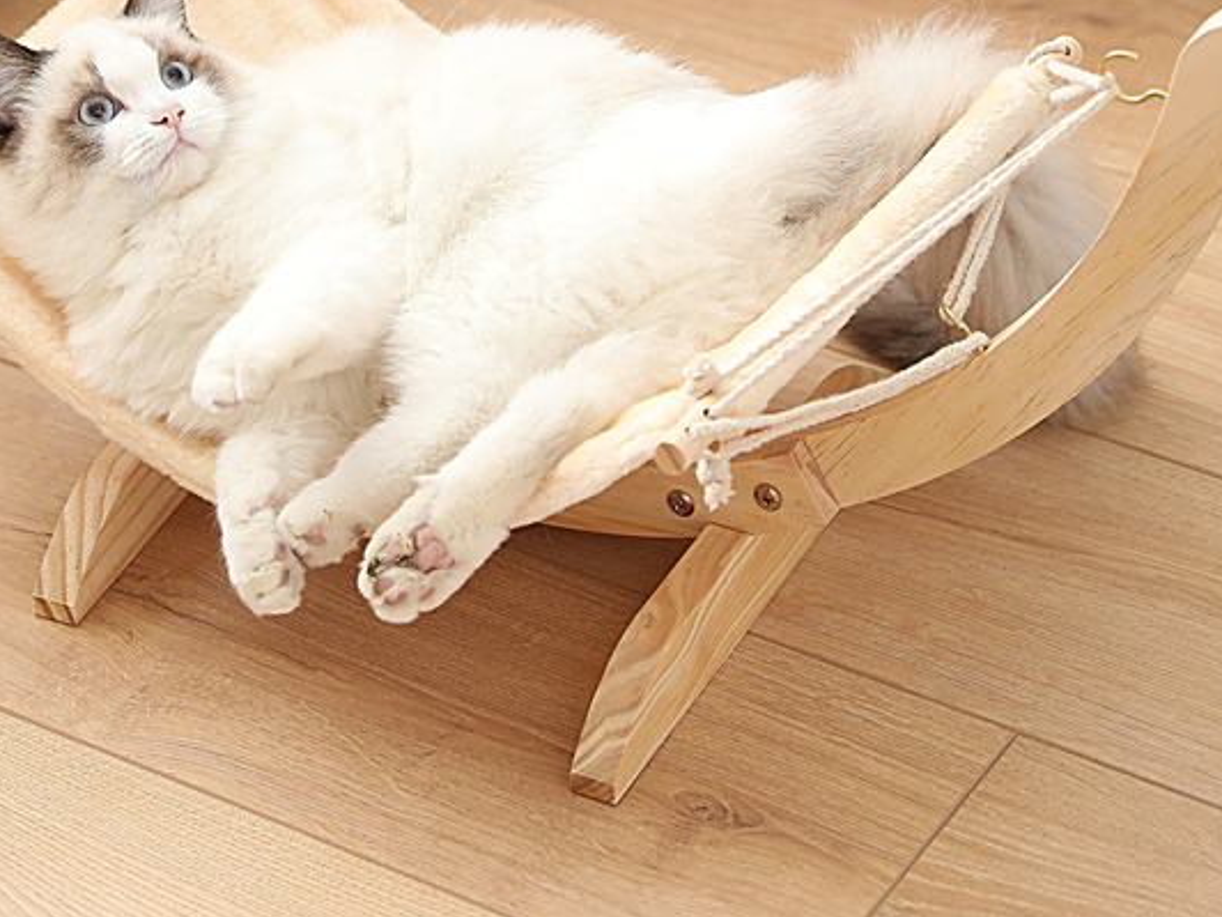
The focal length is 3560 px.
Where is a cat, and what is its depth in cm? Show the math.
Location: (449, 251)
Opposite edges: (26, 270), (1092, 205)
Apparent size = √((1092 - 26)² + (270 - 205)²) = 1068 px
True size ≈ 45.9 cm
Depth = focal length × true size / apparent size = 3560 × 45.9 / 1068 = 153.0 cm
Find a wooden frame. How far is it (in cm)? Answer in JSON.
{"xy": [648, 492], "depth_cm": 150.6}
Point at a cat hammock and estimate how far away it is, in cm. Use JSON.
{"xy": [660, 447], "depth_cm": 141.4}
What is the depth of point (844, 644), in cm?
159.3
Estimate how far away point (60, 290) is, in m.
1.57
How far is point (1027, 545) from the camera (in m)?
1.63
